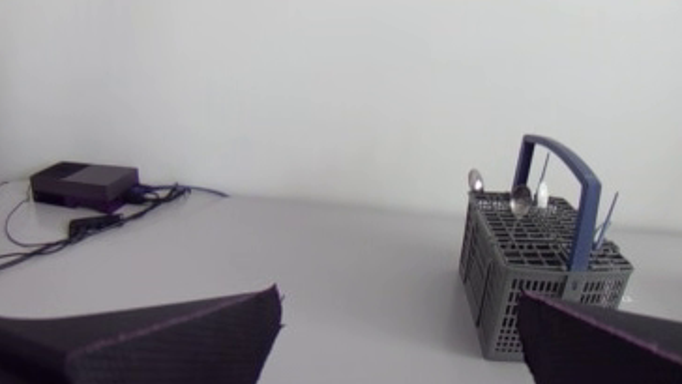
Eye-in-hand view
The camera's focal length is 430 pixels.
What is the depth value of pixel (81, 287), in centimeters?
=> Approx. 49.8 cm
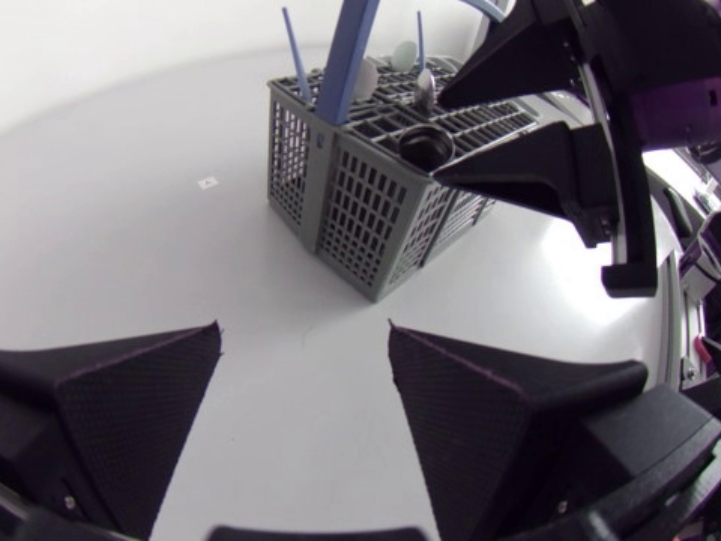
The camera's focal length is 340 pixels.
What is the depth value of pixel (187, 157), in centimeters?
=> Approx. 32.8 cm
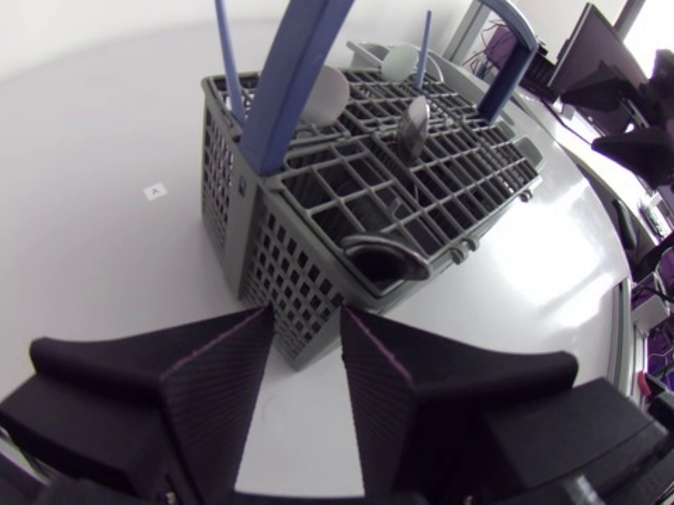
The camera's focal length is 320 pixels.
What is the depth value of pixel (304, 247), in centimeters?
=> Approx. 12.3 cm
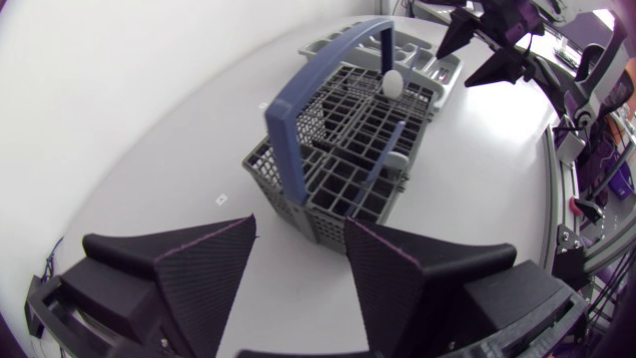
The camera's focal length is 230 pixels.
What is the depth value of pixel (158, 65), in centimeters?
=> Approx. 43.4 cm
